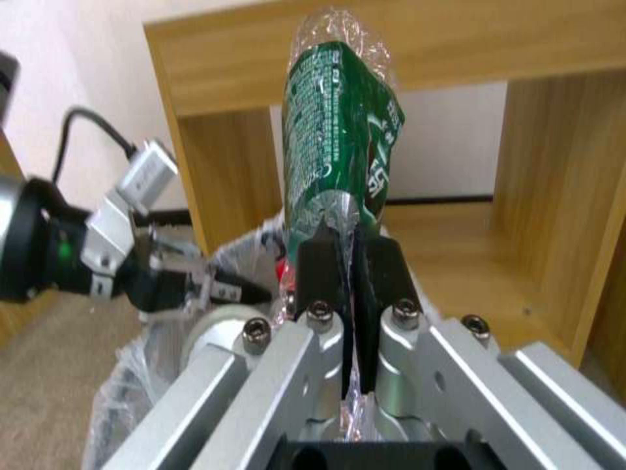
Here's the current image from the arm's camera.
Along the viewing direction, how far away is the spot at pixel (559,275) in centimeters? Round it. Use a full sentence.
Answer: The range from the camera to the spot at pixel (559,275) is 53 centimetres.
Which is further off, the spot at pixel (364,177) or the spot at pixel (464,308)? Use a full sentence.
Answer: Between the spot at pixel (364,177) and the spot at pixel (464,308), the greater distance from the camera belongs to the spot at pixel (464,308).
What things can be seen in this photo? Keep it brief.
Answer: Gripper, green wrapper, clear plastic bag, another robot arm, wooden furniture
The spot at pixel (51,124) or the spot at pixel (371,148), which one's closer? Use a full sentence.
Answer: Of the spot at pixel (51,124) and the spot at pixel (371,148), the one nearer the lens is the spot at pixel (371,148).
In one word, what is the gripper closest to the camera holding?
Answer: Wrapper
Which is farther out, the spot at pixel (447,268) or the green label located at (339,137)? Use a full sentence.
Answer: Of the pair the spot at pixel (447,268) and the green label located at (339,137), the one farther out is the spot at pixel (447,268).
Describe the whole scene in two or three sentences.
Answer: A silver gripper with black fingertips holds up a crumpled green and clear plastic wrapper. Beneath it is a clear plastic bag, and a second robot arm reaches in from the left. Light wooden furniture with open compartments stands behind them against a pale wall.
